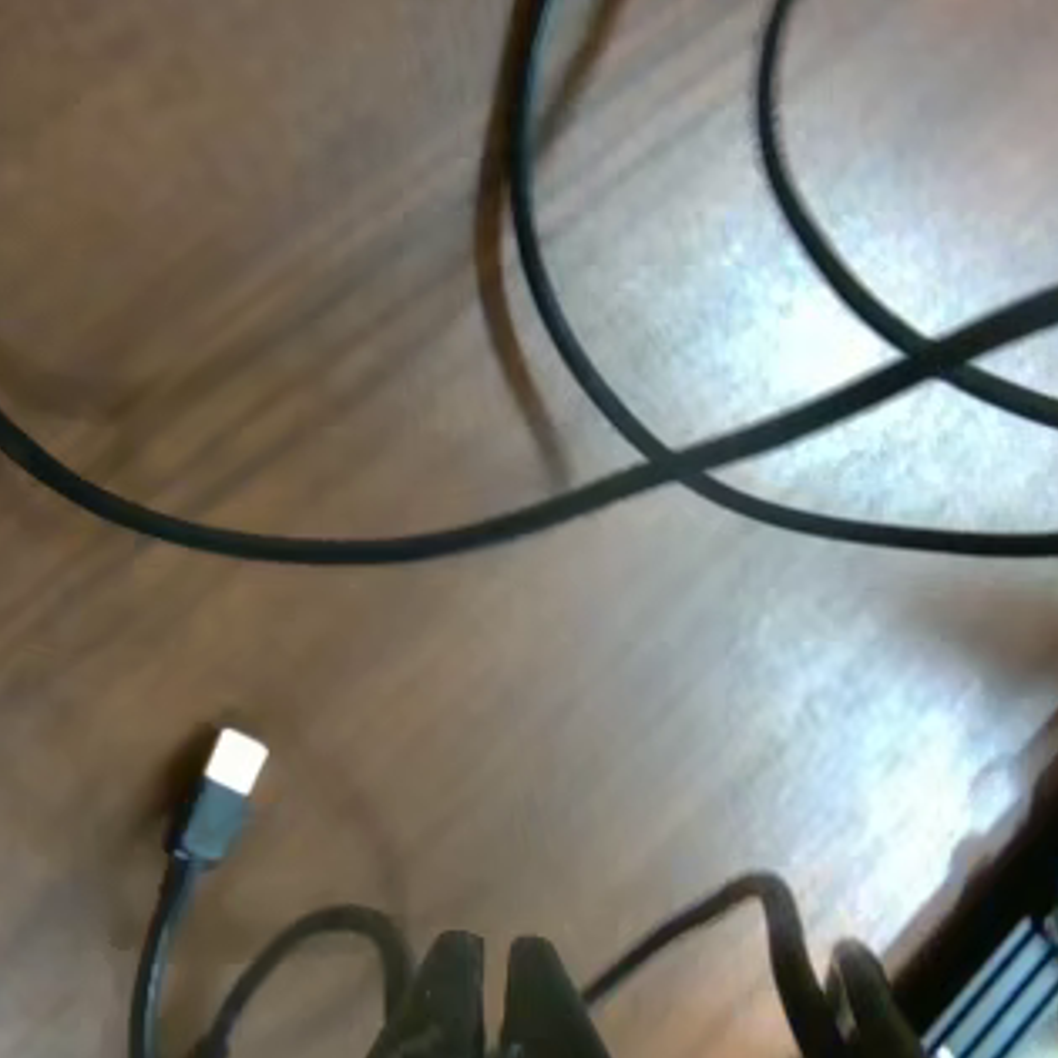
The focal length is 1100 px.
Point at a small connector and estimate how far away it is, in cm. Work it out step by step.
Location: (216, 814)
Opposite edges: (191, 858), (253, 739)
Apparent size = √((253 - 191)² + (858 - 739)²) = 134 px
Actual size ≈ 3.3 cm
Depth = focal length × actual size / apparent size = 1100 × 3.3 / 134 = 27.1 cm
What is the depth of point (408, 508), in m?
0.279
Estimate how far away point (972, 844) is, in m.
0.430
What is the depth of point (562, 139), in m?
0.272
